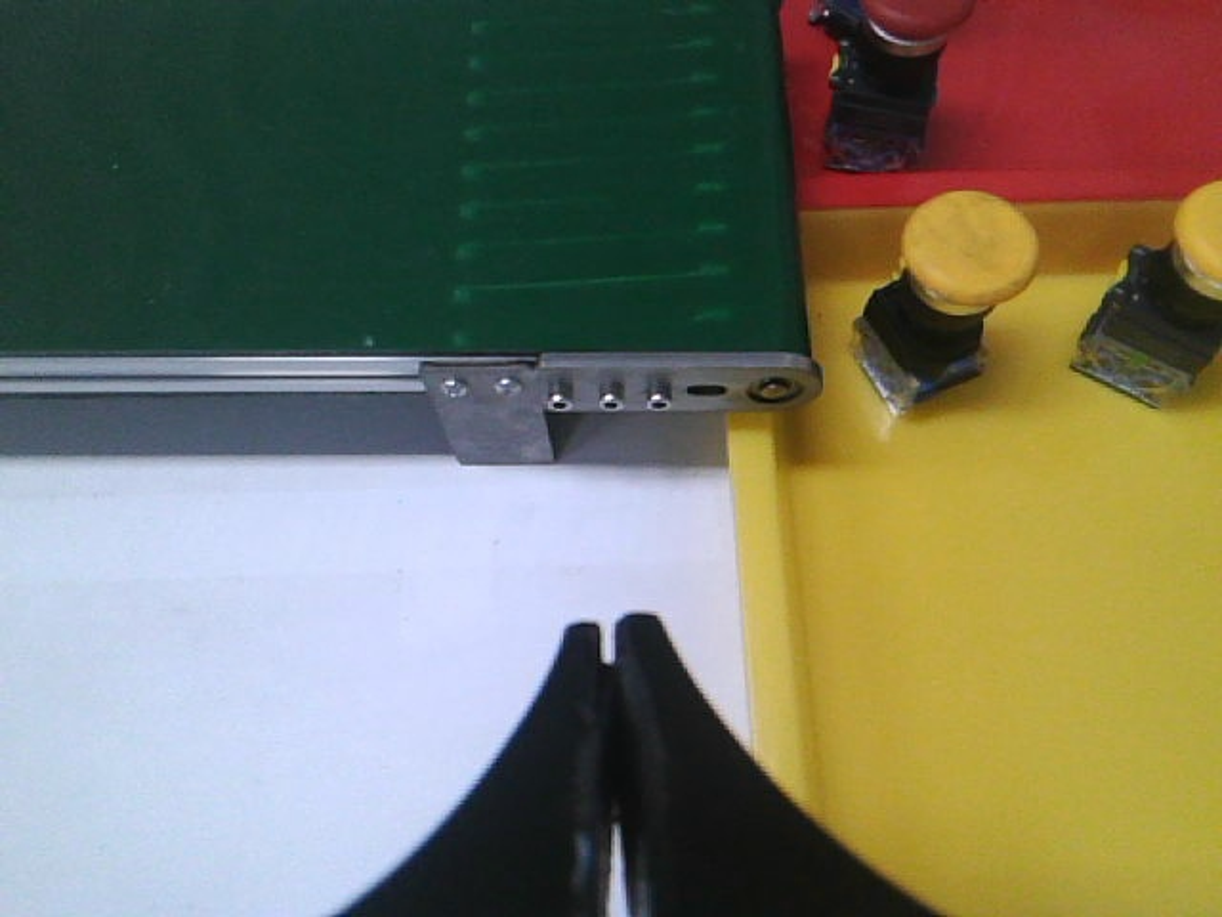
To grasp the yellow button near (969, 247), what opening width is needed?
Approximately 1.4in.
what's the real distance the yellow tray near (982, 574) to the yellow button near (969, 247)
Approximately 4.2in.
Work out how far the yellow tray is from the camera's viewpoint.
Approximately 11.9in.
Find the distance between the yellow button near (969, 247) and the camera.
Approximately 10.4in.
